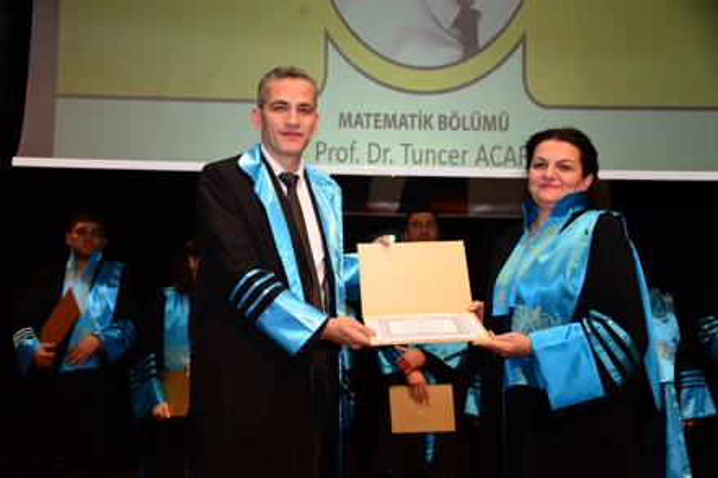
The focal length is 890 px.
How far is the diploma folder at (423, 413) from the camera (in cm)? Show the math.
Edge pixels: (389, 408), (454, 408)
Actual span ~ 32.4 cm
Span in the image = 454 - 389 = 65 px
Depth = focal length * actual span / span in the image = 890 * 32.4 / 65 = 443.6 cm
